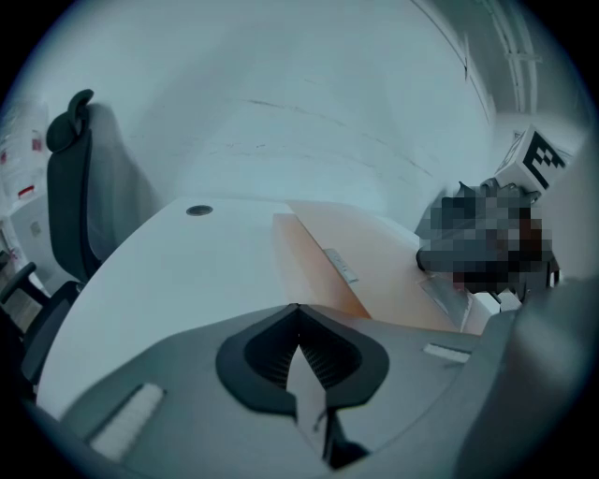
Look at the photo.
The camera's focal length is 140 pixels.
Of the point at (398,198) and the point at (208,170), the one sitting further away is the point at (398,198).
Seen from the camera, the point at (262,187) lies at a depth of 18 inches.
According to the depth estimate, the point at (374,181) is 22 inches from the camera.
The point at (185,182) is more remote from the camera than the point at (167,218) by 4 inches.
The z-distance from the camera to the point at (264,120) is 14 inches.
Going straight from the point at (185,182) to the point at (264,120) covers 12 inches.
